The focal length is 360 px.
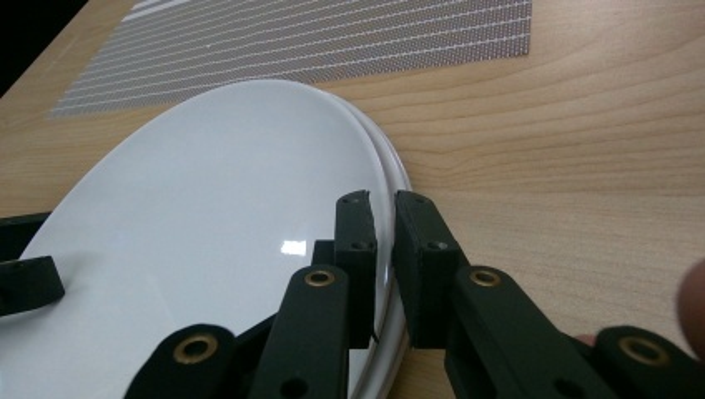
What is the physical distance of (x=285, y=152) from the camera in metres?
0.176

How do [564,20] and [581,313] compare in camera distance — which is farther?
[564,20]

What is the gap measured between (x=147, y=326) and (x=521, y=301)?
0.553 ft

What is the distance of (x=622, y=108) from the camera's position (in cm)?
13.5

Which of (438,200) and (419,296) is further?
(438,200)

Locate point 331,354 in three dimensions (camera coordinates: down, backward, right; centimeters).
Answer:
(2.2, -5.2, -0.3)

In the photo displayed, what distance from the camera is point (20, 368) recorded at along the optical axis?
0.160 meters

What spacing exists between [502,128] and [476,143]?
12mm

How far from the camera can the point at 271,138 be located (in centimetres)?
18.1

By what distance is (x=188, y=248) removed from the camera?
0.183m

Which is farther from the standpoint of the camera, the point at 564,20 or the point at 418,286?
the point at 564,20

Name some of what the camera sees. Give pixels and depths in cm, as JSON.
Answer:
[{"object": "striped mat", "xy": [316, 42], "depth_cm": 23.9}]

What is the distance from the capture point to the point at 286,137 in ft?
0.576

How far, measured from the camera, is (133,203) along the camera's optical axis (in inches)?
7.89

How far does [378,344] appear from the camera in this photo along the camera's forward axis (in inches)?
3.59

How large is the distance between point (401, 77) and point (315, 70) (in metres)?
0.061

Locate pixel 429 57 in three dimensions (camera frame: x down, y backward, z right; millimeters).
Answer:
(-75, -189, 41)

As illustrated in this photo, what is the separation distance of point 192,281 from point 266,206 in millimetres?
51
